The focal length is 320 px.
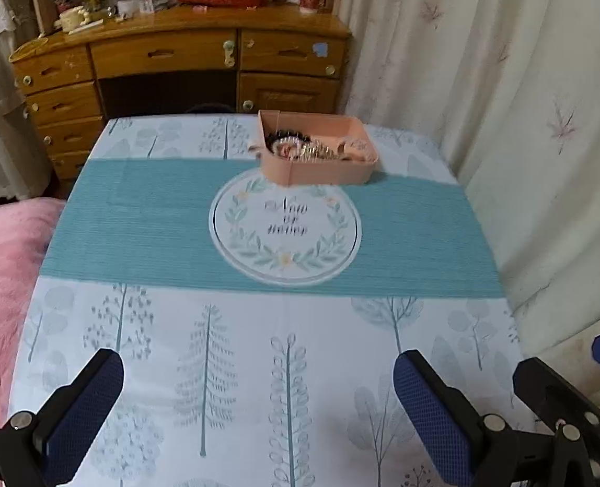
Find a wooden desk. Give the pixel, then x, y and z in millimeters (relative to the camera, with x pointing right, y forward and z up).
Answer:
(178, 59), at (-360, 844, 591)

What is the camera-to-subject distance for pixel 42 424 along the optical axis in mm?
52

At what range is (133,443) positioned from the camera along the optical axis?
0.769 feet

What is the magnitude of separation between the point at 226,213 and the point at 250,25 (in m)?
0.720

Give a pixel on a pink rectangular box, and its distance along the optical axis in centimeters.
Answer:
(316, 169), 44.9 centimeters

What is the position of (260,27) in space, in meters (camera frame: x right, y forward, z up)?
(-0.095, 0.804, 0.651)

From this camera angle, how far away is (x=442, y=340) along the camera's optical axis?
1.174 feet

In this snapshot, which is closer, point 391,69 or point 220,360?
point 220,360

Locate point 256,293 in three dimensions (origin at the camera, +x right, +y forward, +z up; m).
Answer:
(-0.048, 0.356, -0.056)

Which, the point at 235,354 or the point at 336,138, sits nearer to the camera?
the point at 235,354

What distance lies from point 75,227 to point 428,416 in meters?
0.455

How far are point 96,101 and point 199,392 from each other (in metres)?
1.083

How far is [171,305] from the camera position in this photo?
1.078ft

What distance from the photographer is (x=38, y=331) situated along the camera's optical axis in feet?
0.895

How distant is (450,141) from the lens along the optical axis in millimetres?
578

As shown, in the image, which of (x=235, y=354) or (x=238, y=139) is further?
(x=238, y=139)

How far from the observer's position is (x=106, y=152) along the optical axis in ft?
1.507

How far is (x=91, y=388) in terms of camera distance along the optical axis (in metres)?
0.074

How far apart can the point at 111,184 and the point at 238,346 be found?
313 mm
